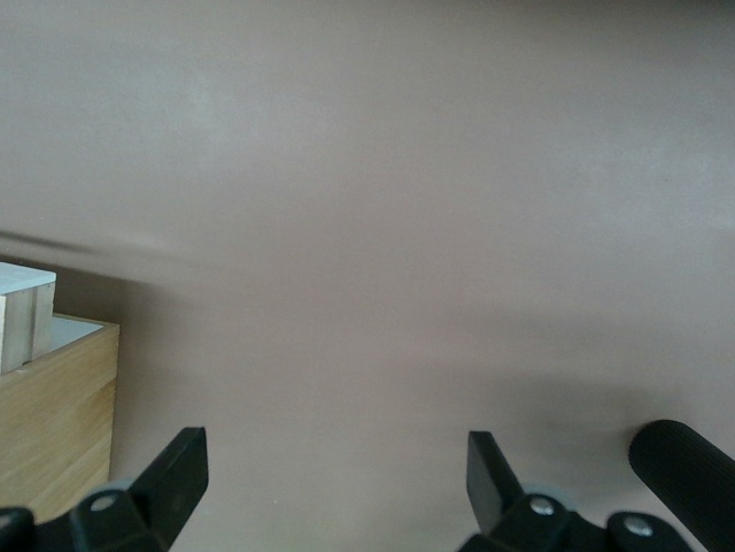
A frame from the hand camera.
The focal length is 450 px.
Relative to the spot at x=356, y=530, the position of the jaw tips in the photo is higher.
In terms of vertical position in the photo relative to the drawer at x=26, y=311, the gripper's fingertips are further down.
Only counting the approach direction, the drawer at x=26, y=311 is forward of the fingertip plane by 10.5 inches.
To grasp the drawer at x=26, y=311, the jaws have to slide left.
